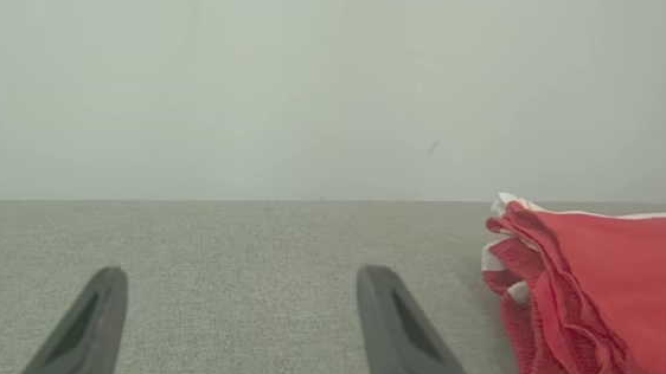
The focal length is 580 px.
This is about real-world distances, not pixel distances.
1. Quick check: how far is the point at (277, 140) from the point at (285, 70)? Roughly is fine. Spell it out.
seven centimetres
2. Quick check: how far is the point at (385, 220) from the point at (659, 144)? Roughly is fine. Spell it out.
forty-six centimetres
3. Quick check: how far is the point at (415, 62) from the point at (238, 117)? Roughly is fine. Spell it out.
twenty centimetres
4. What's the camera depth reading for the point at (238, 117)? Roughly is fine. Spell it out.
sixty-three centimetres
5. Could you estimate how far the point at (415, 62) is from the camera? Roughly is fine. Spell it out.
sixty-five centimetres
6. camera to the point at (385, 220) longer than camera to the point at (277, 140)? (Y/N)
N
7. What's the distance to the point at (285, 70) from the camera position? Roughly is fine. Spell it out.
sixty-two centimetres
